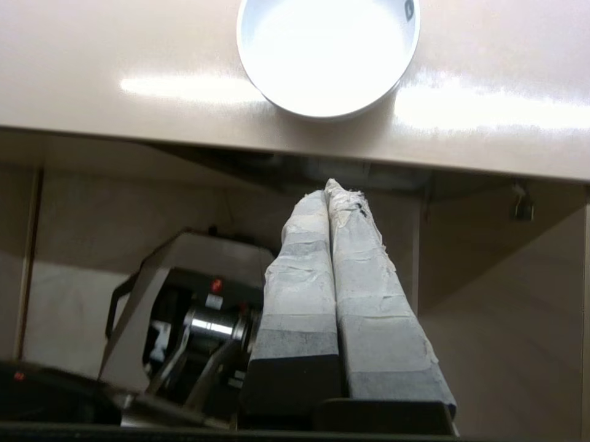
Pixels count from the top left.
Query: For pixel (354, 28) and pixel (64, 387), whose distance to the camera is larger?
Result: pixel (64, 387)
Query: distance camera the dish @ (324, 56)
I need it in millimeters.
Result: 302mm
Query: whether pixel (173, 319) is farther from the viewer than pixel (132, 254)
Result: nope
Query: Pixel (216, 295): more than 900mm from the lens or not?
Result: yep
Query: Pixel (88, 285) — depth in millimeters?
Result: 1487mm
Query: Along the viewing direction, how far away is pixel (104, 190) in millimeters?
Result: 1469mm
